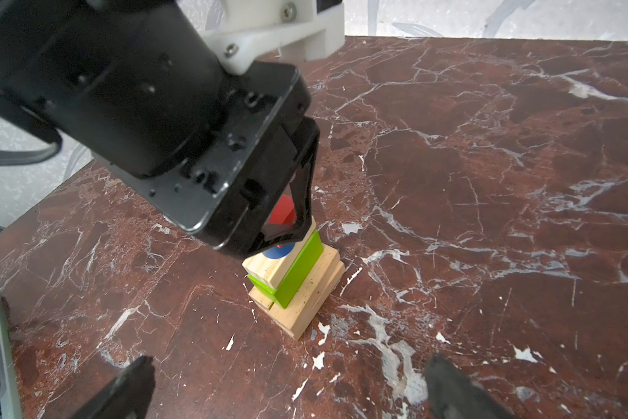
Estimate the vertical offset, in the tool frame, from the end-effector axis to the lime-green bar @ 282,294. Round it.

6 centimeters down

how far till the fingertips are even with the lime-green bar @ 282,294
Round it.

10 centimeters

